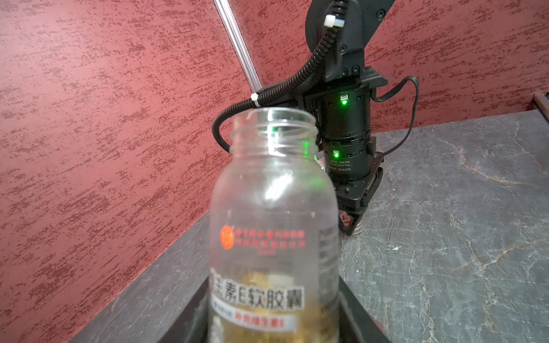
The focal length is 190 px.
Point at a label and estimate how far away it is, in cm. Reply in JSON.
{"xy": [267, 323], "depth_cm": 5.4}
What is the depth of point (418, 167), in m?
0.39
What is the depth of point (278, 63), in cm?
72.3
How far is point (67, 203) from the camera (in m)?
0.41
